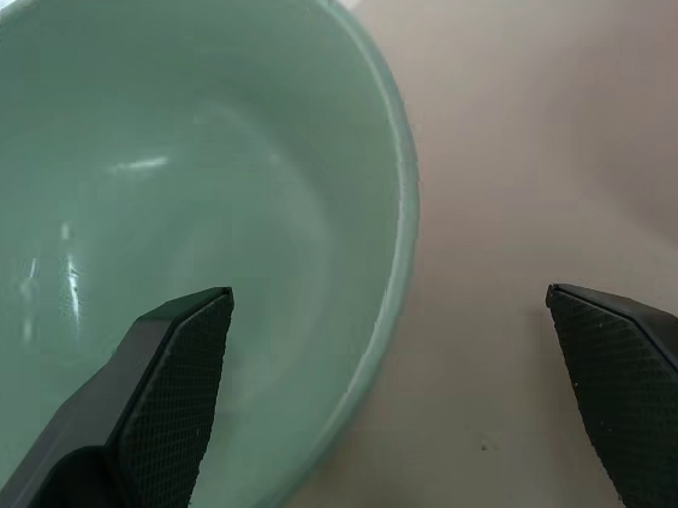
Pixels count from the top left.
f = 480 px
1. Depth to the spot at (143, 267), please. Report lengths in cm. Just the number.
13.9
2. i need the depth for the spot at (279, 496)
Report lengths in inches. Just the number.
3.0
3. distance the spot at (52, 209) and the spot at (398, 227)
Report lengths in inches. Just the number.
4.6
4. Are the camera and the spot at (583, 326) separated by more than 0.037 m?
yes
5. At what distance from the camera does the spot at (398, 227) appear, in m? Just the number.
0.082
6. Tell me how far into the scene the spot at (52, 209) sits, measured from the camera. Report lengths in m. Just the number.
0.145
